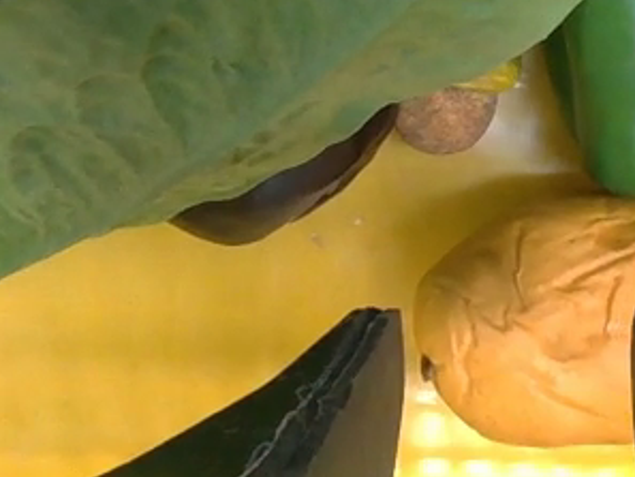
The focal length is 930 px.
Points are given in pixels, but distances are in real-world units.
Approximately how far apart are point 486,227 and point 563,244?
25 millimetres

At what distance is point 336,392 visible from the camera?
0.11 metres

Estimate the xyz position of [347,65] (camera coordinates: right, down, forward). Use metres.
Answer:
(0.004, -0.023, 0.123)

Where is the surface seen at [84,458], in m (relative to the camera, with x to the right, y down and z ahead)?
(-0.060, 0.058, 0.263)

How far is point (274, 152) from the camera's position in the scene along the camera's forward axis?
0.14 metres

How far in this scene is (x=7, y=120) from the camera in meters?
0.13

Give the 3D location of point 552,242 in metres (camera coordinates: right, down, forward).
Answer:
(0.050, 0.001, 0.193)

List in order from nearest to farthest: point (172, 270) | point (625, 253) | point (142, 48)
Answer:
point (142, 48) → point (625, 253) → point (172, 270)

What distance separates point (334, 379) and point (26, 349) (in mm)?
163

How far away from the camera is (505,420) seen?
0.20m

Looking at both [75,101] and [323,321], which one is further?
[323,321]

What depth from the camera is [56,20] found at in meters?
0.12

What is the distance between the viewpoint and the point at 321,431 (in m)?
0.10

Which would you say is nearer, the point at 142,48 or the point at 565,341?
the point at 142,48

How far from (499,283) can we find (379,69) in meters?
0.08

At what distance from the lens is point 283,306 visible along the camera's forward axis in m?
0.25

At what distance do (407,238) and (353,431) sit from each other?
132mm

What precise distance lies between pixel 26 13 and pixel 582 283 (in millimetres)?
117

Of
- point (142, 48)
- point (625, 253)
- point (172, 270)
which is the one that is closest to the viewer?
point (142, 48)

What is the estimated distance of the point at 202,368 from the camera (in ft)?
0.84

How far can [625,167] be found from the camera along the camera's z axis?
0.19 m

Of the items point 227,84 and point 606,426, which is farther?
point 606,426

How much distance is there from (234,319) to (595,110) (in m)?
0.11
